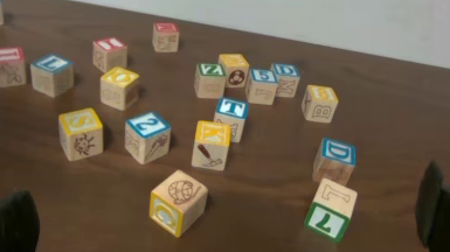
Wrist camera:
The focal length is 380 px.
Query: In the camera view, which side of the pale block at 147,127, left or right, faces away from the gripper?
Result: Left
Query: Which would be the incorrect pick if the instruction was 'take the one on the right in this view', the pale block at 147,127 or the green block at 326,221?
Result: The pale block
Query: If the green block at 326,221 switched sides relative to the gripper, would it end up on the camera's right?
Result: No
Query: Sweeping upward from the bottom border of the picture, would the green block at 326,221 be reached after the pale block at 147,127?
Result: No
